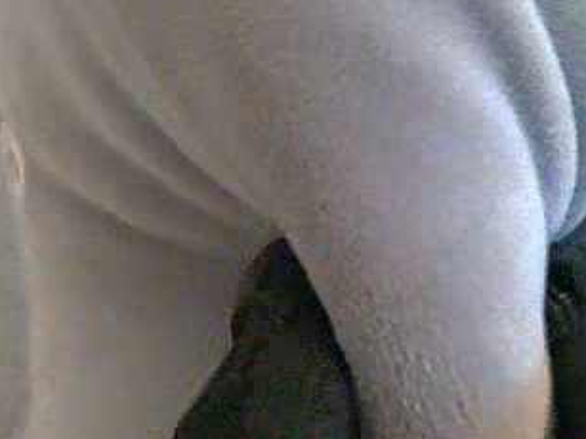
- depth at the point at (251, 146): 0.07 m
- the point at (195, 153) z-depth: 0.08 m
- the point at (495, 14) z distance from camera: 0.07 m
